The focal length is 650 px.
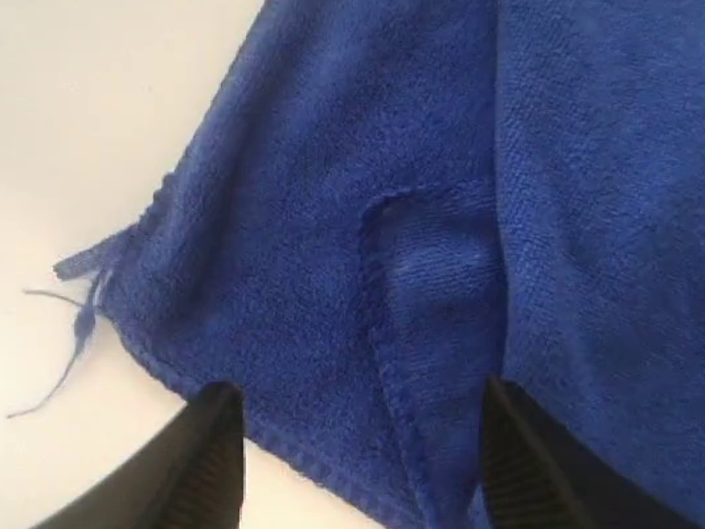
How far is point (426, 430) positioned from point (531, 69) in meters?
0.09

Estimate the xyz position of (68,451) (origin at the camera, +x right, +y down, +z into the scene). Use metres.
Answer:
(-0.077, 0.051, 0.179)

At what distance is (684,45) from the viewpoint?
0.520 feet

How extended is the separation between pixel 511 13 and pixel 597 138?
3.6 centimetres

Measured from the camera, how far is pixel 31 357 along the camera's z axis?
181mm

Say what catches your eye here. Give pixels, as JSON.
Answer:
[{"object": "frayed thread", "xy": [87, 320]}]

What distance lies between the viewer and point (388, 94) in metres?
0.17

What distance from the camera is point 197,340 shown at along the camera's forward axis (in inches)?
6.56

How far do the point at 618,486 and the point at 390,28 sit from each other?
0.12m

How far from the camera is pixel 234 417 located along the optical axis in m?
0.11

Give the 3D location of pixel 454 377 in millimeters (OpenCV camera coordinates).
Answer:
(25, 27, 158)

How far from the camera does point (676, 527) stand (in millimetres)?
73

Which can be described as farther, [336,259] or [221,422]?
[336,259]

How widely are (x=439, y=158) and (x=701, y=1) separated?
0.07 metres

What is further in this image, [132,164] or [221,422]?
[132,164]

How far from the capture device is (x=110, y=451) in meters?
0.18

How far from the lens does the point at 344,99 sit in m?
0.16
